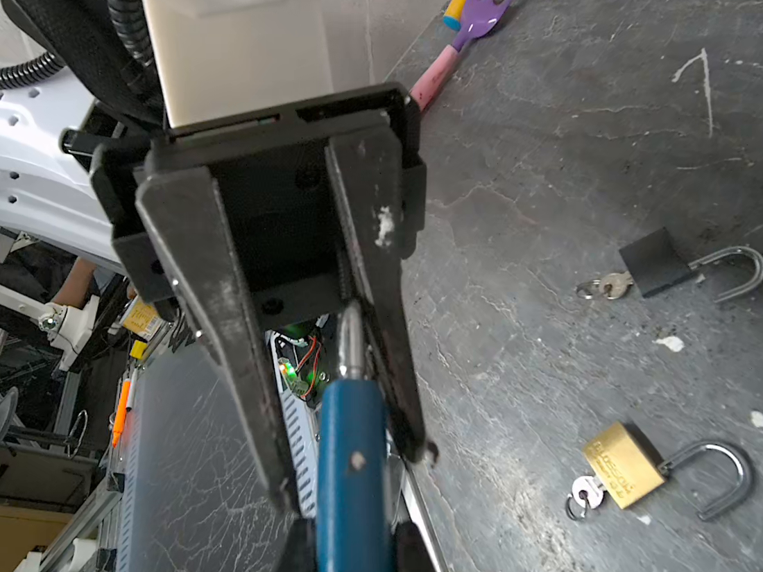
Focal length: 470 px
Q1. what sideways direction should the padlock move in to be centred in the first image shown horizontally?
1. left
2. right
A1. 1

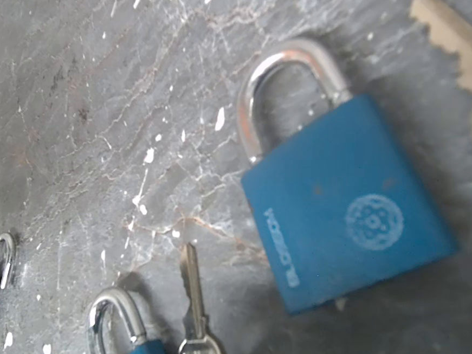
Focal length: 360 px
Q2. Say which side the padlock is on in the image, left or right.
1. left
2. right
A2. 2

